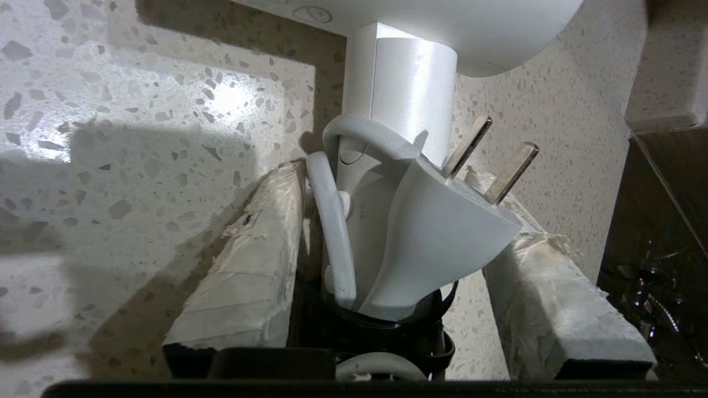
Query: Distance of point <309, 65> from the lens in centimeters? A rough figure will do.
Result: 16 cm
Query: Tell me the distance between the camera and point <186, 36>. I need it in centimeters. A rough figure will do.
Result: 13 cm
Query: I want to know how far point <186, 36> is from point <296, 136>. I need it in centimeters. A rough figure will do.
Result: 6 cm
Query: Estimate the distance between the camera and point <114, 47>. I need it in centimeters. A rough figure will do.
Result: 12 cm
